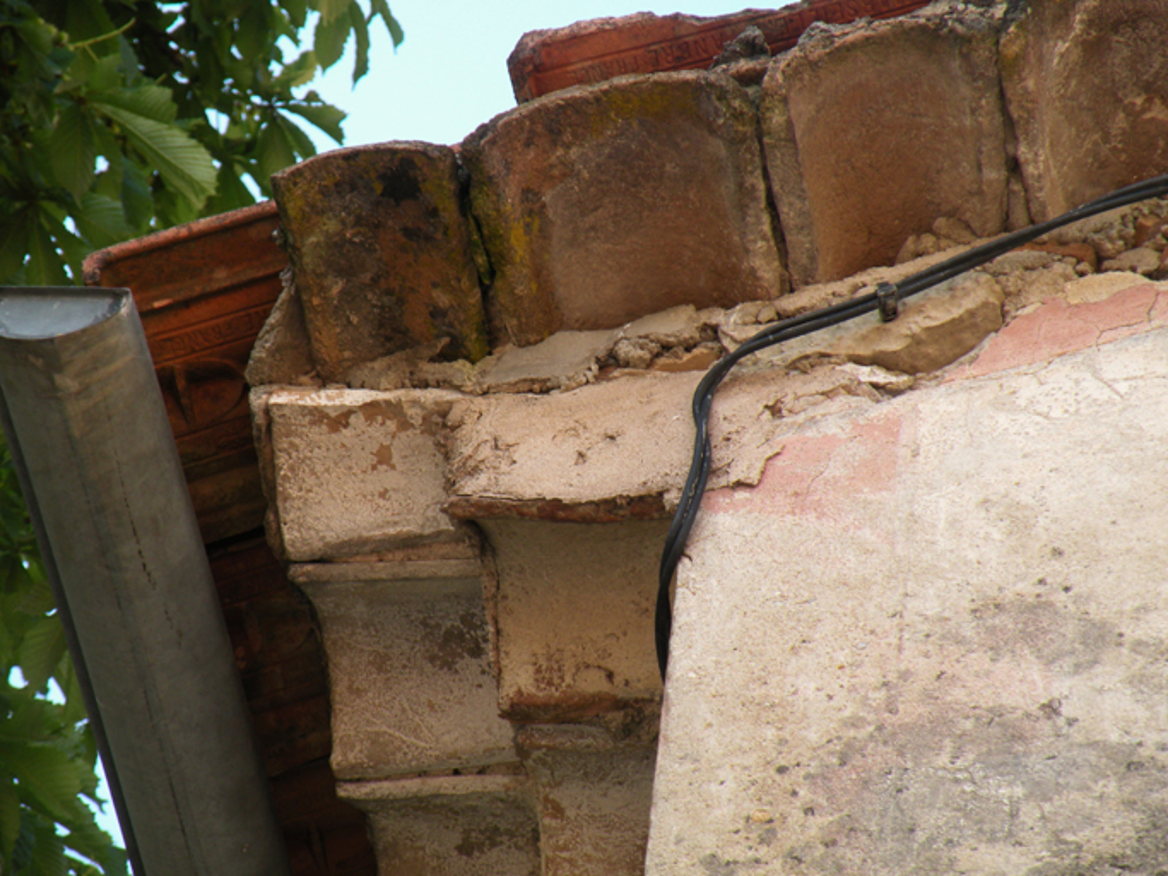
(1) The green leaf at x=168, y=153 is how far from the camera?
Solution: 1.37 metres
